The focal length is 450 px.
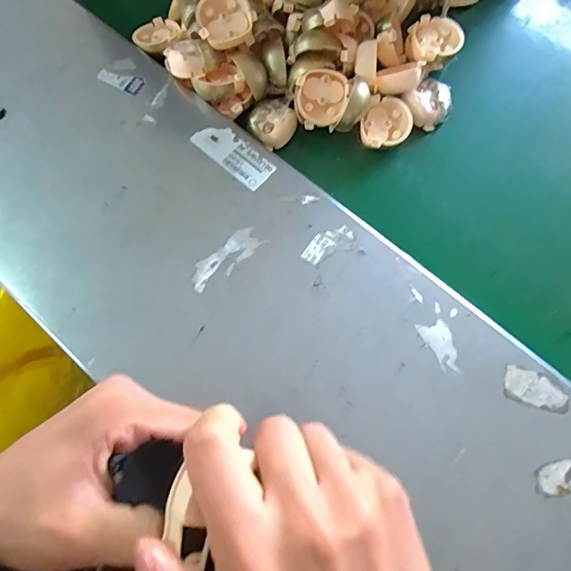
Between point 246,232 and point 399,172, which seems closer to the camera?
point 246,232

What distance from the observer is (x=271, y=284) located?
0.371 m

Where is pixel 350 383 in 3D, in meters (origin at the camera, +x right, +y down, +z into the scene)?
(0.049, 0.075, 0.351)

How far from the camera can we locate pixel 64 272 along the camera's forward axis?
373mm

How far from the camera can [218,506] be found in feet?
0.548

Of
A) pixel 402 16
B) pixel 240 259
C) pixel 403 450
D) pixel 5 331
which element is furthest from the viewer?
pixel 402 16

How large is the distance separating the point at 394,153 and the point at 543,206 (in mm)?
145

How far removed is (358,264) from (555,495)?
8.50 inches

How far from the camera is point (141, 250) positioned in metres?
0.380

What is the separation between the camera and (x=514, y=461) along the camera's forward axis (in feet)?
1.104

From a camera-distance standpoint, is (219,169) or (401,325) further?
(219,169)

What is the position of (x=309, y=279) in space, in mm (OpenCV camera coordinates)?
(19, -5, 373)

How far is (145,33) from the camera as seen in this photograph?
0.449m

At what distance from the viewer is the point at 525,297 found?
0.401m

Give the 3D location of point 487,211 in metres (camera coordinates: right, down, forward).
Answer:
(0.188, -0.069, 0.429)

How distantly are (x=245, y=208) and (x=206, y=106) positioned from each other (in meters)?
0.119

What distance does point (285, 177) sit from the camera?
1.310ft

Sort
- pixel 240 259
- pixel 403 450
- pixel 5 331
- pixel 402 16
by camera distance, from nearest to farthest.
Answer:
pixel 403 450 → pixel 240 259 → pixel 5 331 → pixel 402 16

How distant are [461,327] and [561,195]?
18.2cm

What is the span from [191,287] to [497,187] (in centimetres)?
30.2

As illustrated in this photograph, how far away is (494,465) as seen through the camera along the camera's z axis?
336 millimetres

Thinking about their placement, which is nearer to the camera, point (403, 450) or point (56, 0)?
point (403, 450)

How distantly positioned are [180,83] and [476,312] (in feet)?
1.102
